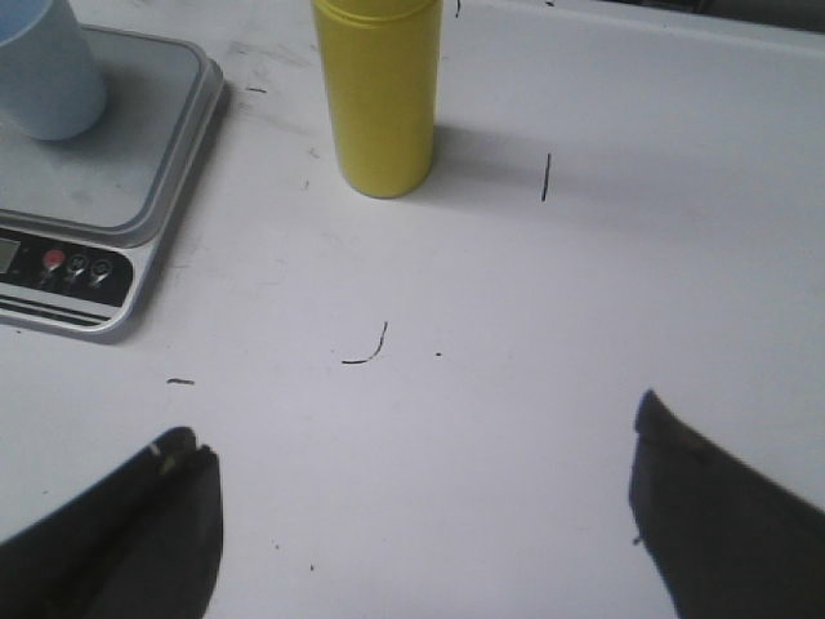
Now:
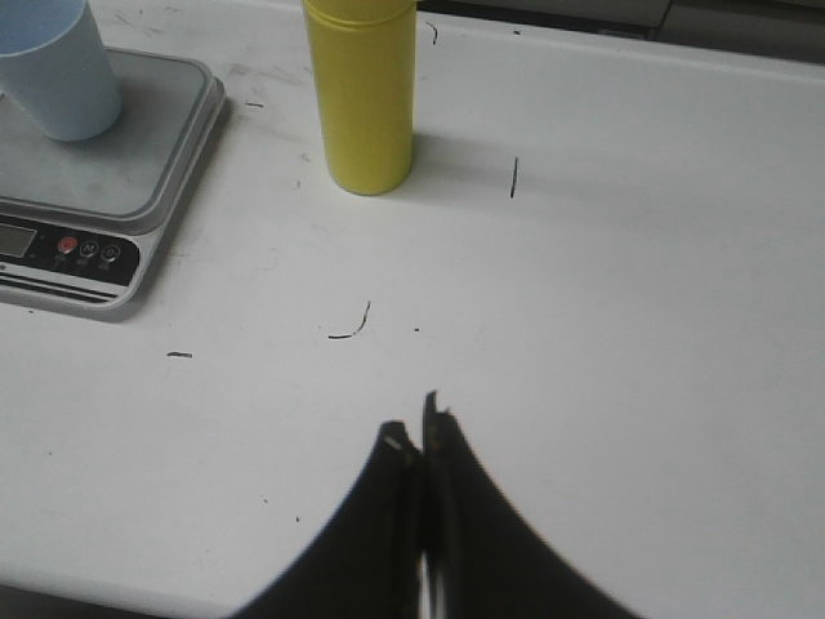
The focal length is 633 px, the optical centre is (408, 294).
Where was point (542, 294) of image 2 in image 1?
[576, 313]
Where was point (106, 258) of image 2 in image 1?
[96, 275]
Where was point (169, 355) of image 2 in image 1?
[169, 381]
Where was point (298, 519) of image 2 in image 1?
[313, 567]
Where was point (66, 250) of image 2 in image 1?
[52, 266]
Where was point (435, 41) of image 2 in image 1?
[457, 14]
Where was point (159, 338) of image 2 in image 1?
[157, 362]
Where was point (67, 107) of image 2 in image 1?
[46, 106]
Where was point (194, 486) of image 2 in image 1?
hidden
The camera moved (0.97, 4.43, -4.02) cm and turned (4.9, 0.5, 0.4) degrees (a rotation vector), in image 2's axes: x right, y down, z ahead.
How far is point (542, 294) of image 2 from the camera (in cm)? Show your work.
In image 1: (576, 313)
Lens distortion: small
Corrected for the turn = (576, 313) rotated by (-4.9, -0.5, -0.4) degrees = (571, 366)
Disparity in y = 366 − 294 = 72 px
Pixels from centre = 366 − 294 = 72 px
Depth = (focal length × move down − pixels from centre × move ahead) ÷ disparity = (633 × 4.43 − 72 × (-4.02)) ÷ 72 = (2804.19 − (-289.44)) ÷ 72 = 3093.63 ÷ 72 = 43.0 cm
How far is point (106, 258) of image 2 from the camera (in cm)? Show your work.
In image 1: (96, 275)
Lens distortion: small
Corrected for the turn = (96, 275) rotated by (-4.9, -0.5, -0.4) degrees = (89, 331)
Disparity in y = 331 − 258 = 73 px
Pixels from centre = 331 − 294 = 37 px
Depth = (focal length × move down − pixels from centre × move ahead) ÷ disparity = (633 × 4.43 − 37 × (-4.02)) ÷ 73 = (2804.19 − (-148.74)) ÷ 73 = 2952.93 ÷ 73 = 40.5 cm
